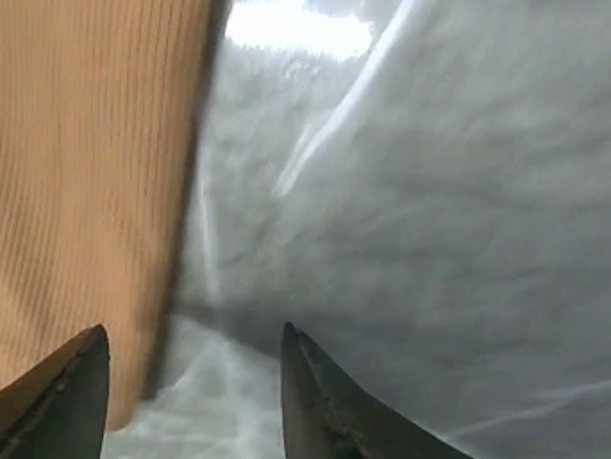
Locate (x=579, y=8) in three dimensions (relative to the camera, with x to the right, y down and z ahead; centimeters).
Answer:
(3.8, -3.1, 10.4)

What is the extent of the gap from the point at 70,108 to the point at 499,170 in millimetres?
85

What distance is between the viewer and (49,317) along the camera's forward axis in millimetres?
166

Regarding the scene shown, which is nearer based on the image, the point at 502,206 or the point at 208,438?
the point at 502,206

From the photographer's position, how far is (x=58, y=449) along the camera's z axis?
99 millimetres

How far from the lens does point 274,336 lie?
0.151m

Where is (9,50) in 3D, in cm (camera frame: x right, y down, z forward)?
(-6.3, -3.8, 14.4)

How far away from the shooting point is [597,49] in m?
0.105

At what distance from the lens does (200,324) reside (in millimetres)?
158

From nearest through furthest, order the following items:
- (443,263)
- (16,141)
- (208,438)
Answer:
(443,263) → (16,141) → (208,438)

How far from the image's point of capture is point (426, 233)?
0.127m

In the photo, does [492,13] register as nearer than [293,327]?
Yes

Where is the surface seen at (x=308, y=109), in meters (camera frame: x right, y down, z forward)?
(0.000, -0.021, 0.125)

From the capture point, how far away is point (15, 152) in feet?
0.508

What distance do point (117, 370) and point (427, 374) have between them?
0.073 metres

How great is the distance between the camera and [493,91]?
0.370ft

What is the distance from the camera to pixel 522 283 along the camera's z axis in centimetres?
12.5

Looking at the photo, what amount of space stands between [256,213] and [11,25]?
0.212 feet

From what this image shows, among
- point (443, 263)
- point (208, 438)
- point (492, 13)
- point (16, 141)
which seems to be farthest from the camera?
point (208, 438)

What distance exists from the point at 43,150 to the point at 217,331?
0.183 ft
